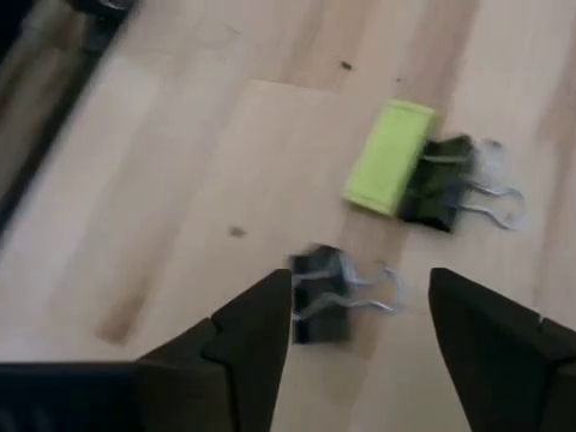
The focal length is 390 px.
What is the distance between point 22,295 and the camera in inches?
7.55

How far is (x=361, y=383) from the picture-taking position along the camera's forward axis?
13.1 cm

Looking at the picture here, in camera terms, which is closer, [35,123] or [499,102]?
[499,102]

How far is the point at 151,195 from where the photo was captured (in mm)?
186

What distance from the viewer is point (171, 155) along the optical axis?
7.46 inches

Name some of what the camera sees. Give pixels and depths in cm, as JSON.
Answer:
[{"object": "black binder clip", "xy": [439, 198], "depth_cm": 13.4}]

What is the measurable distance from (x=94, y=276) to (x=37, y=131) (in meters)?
0.101

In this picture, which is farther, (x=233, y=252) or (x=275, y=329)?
(x=233, y=252)

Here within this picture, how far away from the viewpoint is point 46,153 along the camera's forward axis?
0.715 ft

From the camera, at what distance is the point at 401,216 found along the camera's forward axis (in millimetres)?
142

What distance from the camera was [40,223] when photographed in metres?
0.203

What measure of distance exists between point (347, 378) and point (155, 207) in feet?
0.370

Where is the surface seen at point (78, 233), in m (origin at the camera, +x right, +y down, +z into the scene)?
(-0.099, 0.008, 0.193)

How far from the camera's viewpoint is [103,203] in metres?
0.194

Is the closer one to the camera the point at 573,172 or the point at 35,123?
the point at 573,172

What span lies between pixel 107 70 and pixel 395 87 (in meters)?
0.159

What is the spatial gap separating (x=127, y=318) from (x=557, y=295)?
0.165m

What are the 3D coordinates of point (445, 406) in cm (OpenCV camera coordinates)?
(5.1, 6.2, 12.1)
